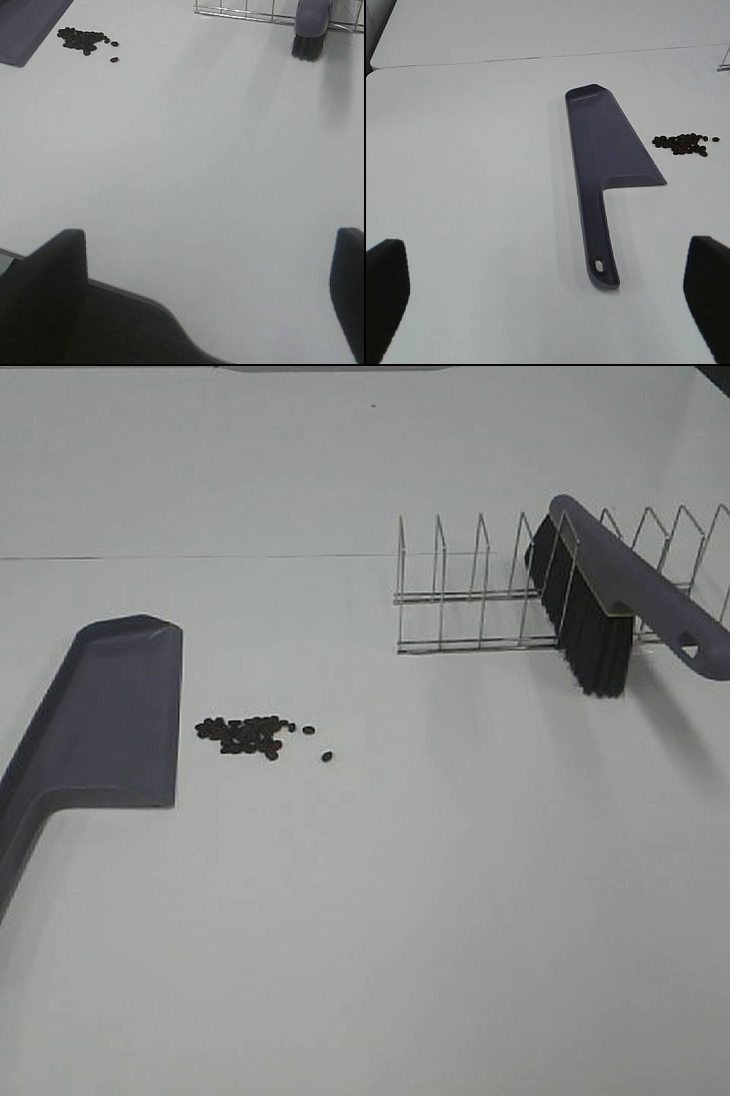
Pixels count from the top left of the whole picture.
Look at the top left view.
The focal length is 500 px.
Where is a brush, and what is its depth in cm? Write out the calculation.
Location: (315, 6)
Opposite edges: (296, 9), (330, 14)
Size in the image = sqrt((330 - 296)^2 + (14 - 9)^2) = 34 px
Physical size: about 2.5 cm
Distance from the camera = focal length * physical size / size in the image = 500 * 2.5 / 34 = 36.8 cm
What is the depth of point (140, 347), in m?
0.34
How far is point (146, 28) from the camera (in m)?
0.56
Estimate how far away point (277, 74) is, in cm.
50.4
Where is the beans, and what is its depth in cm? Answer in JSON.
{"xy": [85, 40], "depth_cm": 54.9}
